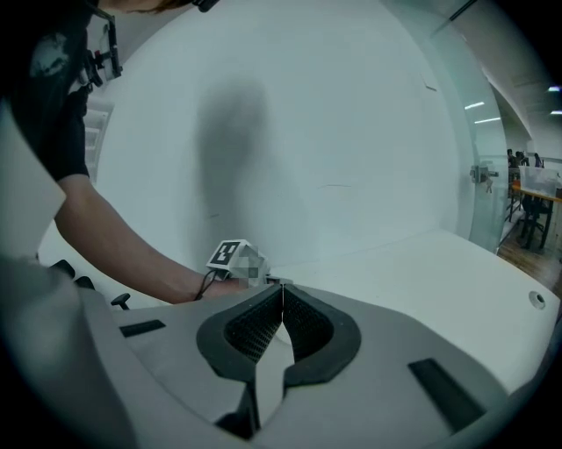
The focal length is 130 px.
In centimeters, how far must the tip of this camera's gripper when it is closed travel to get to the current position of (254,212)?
35.0

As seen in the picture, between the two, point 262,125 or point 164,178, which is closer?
point 262,125

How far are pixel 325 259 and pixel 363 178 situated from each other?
30.5 centimetres

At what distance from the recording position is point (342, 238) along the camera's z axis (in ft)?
1.42

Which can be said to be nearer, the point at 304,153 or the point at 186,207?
the point at 304,153

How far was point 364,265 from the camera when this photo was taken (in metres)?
0.37

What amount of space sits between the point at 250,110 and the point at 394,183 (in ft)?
1.72

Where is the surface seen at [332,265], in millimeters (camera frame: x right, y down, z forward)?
(170, 144, 420)

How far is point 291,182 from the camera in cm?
39.7

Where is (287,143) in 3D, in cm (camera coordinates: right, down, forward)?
(1.7, -23.8, 36.3)

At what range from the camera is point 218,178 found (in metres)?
0.41

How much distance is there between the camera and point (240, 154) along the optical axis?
38.3 cm

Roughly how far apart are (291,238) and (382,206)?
1.085ft

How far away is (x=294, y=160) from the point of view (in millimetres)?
376

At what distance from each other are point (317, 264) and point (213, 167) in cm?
48.7

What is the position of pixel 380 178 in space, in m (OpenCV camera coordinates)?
(0.320, -0.144, 0.362)

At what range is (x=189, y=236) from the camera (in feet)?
1.58

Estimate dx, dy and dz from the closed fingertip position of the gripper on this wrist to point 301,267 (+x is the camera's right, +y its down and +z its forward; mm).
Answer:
(76, 105, 341)

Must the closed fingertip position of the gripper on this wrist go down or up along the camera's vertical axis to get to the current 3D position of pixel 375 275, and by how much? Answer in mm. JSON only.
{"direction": "down", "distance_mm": 99}

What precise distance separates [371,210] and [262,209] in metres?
0.36

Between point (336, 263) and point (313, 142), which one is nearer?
point (313, 142)

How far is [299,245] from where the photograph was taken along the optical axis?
1.492 feet

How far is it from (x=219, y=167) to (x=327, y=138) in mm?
355

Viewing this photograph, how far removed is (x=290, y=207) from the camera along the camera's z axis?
42.0cm

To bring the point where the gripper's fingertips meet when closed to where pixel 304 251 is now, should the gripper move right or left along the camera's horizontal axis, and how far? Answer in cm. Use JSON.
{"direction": "right", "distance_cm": 8.6}
